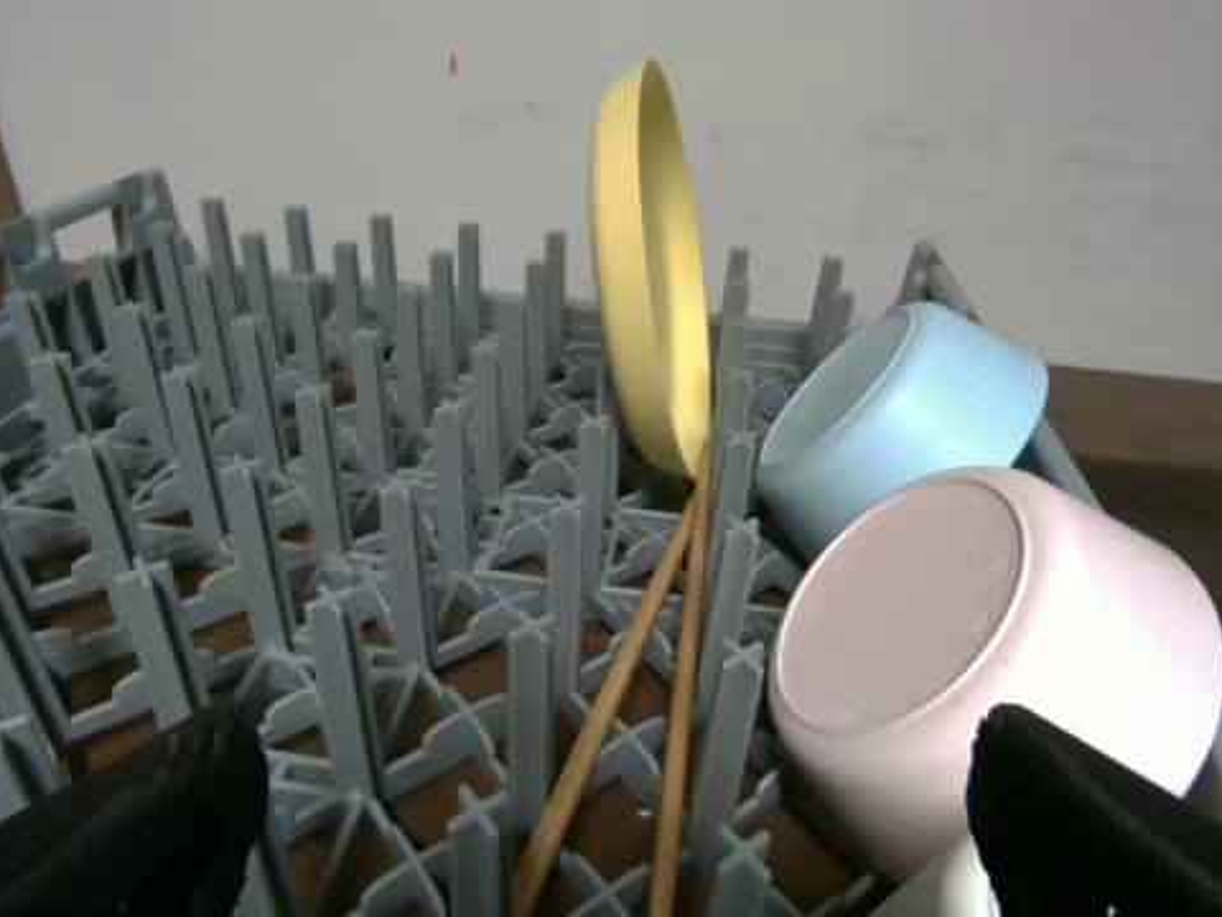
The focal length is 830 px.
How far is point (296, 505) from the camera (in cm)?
36.9
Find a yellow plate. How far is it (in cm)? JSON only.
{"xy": [655, 398], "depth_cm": 31.6}
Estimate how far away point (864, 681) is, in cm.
21.1
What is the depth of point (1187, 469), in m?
0.47
